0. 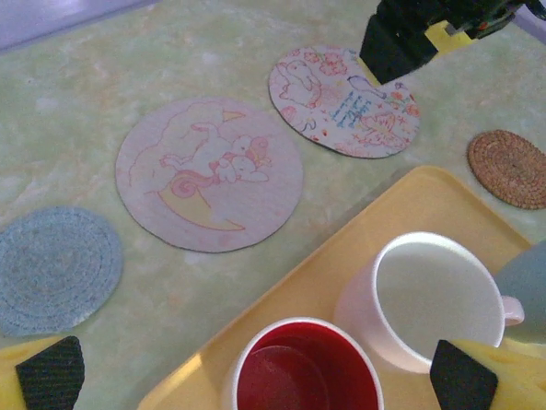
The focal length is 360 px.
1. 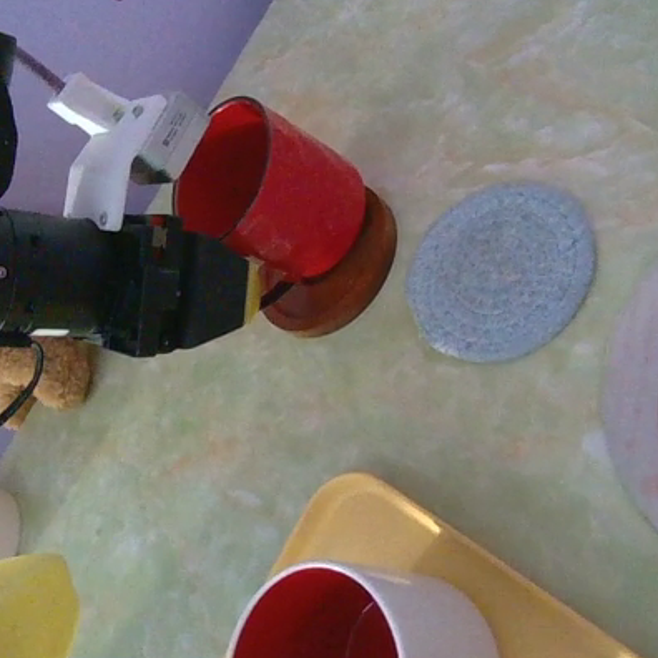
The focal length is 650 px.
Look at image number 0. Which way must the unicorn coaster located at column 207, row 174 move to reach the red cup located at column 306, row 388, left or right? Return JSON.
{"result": "right"}
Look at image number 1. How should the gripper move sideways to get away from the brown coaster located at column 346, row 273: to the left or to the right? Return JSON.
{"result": "right"}
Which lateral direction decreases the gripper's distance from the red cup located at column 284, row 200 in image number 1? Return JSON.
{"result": "left"}
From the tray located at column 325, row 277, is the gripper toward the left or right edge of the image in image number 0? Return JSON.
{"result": "left"}
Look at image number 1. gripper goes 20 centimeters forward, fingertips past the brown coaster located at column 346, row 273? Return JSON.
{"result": false}
